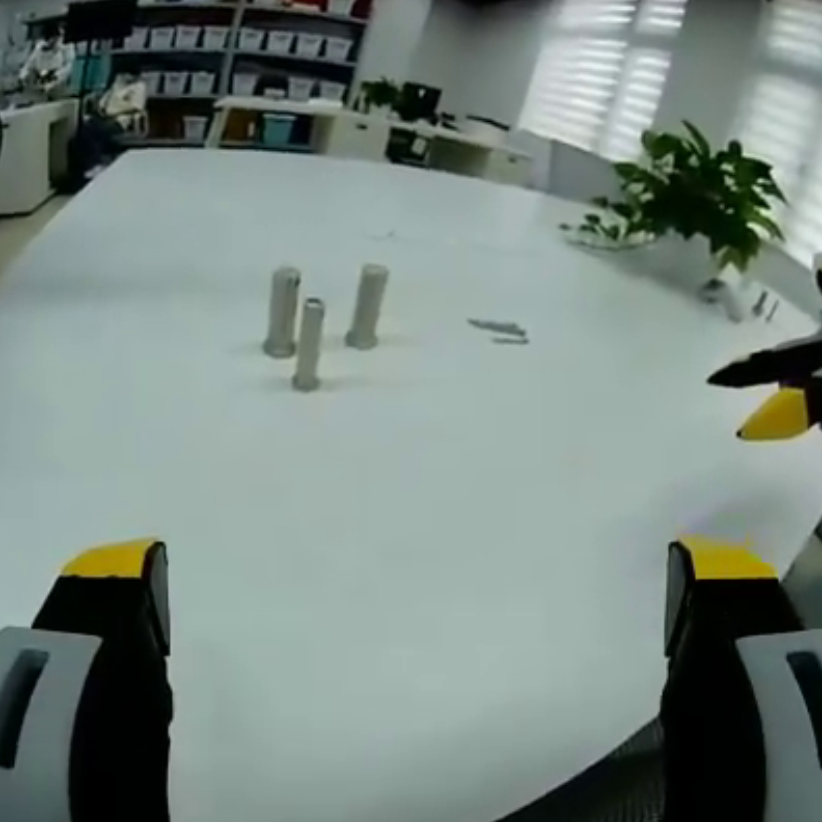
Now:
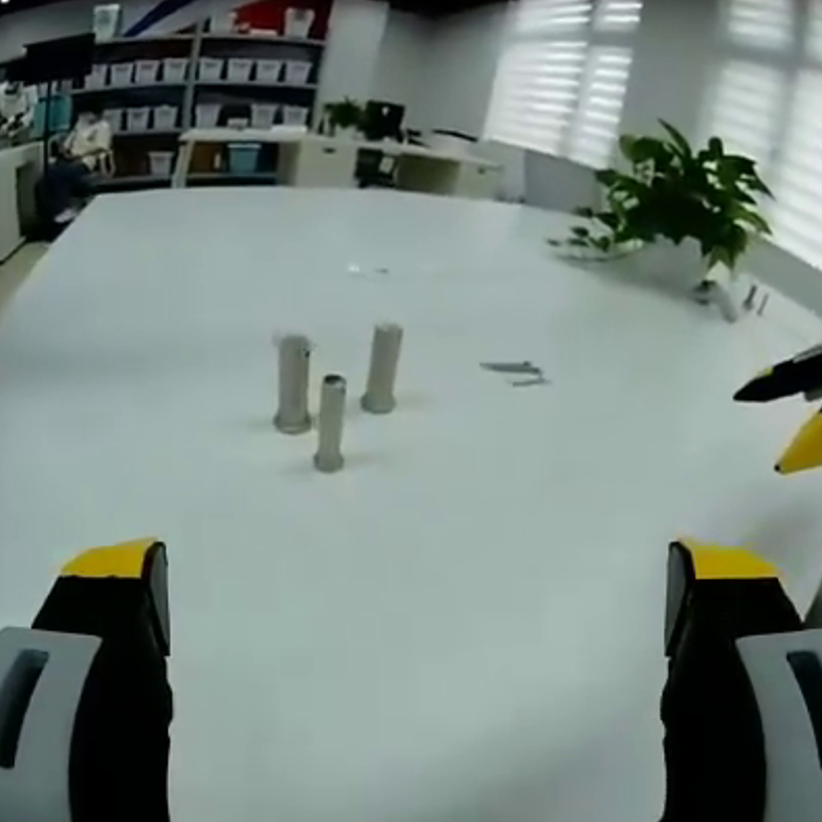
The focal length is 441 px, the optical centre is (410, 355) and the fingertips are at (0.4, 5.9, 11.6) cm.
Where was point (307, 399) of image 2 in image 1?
[293, 327]
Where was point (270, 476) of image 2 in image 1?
[250, 391]
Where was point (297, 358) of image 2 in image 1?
[287, 287]
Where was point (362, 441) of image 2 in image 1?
[340, 367]
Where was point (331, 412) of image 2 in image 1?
[309, 332]
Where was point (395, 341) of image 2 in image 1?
[381, 282]
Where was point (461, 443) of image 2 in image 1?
[434, 382]
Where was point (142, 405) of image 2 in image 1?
[145, 326]
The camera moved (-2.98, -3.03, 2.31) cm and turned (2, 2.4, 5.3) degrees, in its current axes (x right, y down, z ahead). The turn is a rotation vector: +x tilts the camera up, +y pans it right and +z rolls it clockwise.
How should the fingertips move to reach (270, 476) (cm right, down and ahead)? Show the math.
Match in image 1: (250, 391)
Lens distortion: too large to triangulate
Depth by eye ≈ 25.0 cm
Right of the camera ≈ -8.4 cm
Down from the camera ≈ 7.3 cm
Offset = (right, down, depth) - fingertips = (-8.4, 7.3, 25.0) - (0.4, 5.9, 11.6) = (-8.8, 1.4, 13.4) cm
Between the fingers? no
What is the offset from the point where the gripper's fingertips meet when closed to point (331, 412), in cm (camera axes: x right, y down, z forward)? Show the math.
Match in image 1: (309, 332)
Lens distortion: small
Without the rotation = (309, 332) rotated by (-2, -2.4, -5.3) degrees = (288, 358)
Disparity in y = 358 - 412 = -54 px
Pixels from centre = 358 - 355 = 3 px
Depth = (focal length · move down - pixels from centre · move ahead) / disparity = (441 · (-3.03) - 3 · 2.31) / (-54) = (-1336.23 - 6.93) / (-54) = -1343.16 / (-54) = 24.9 cm
Right of the camera = (x - centre x) · depth / focal length = (331 - 410) · 24.9 / 441 = -4.5 cm
Down from the camera = (y - centre y) · depth / focal length = (412 - 355) · 24.9 / 441 = 3.2 cm
Offset = (right, down, depth) - fingertips = (-4.5, 3.2, 24.9) - (0.4, 5.9, 11.6) = (-4.9, -2.7, 13.3) cm
Between the fingers? no
